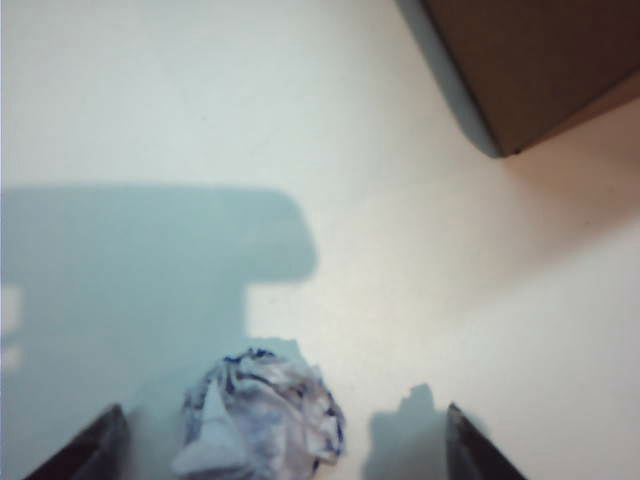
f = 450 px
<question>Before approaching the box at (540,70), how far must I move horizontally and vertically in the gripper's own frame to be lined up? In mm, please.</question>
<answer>Right 53 millimetres and up 64 millimetres.</answer>
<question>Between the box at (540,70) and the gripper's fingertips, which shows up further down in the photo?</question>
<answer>The gripper's fingertips.</answer>
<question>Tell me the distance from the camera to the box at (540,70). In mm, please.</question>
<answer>About 96 millimetres.</answer>
